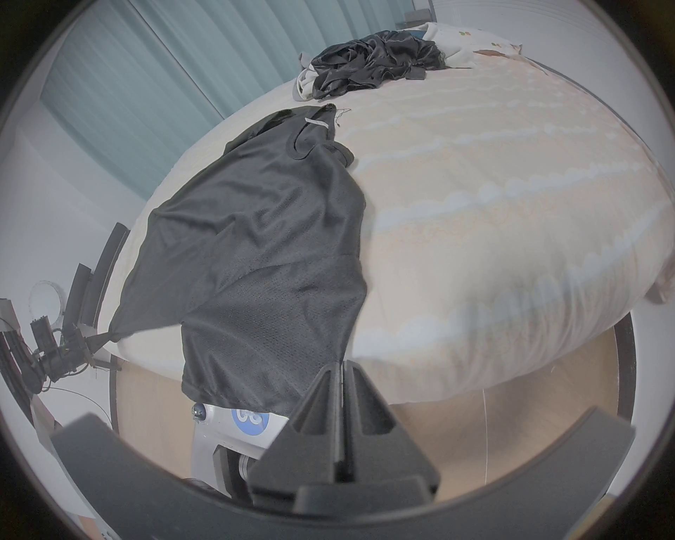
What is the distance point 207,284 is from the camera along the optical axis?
6.71 inches

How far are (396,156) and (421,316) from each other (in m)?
0.161

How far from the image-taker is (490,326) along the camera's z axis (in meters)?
0.085

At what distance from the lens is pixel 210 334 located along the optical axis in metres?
0.135

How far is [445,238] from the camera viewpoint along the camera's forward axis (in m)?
0.114

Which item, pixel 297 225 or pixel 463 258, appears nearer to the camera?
pixel 463 258

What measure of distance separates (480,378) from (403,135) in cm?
25.0

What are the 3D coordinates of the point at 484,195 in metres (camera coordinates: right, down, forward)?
(0.120, -0.061, 0.116)

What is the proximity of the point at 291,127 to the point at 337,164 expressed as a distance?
171 millimetres

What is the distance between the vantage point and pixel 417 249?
0.118 metres

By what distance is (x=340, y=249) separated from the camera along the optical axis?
122mm

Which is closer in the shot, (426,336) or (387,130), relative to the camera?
(426,336)

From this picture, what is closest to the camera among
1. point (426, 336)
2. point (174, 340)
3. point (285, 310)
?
point (426, 336)

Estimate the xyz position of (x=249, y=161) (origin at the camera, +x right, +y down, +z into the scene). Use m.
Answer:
(-0.137, -0.171, 0.243)

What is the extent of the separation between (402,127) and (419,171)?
0.333 ft

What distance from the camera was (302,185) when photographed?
0.559 feet

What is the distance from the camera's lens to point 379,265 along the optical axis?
0.123m

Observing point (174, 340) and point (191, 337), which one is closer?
point (191, 337)

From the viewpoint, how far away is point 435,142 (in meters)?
0.160

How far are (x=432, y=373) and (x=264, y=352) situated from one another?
10.9cm

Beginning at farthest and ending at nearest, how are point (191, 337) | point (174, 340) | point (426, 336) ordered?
point (174, 340) > point (191, 337) > point (426, 336)

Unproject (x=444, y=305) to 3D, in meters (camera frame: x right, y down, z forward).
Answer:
(0.065, 0.021, 0.099)

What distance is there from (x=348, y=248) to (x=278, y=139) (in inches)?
9.32
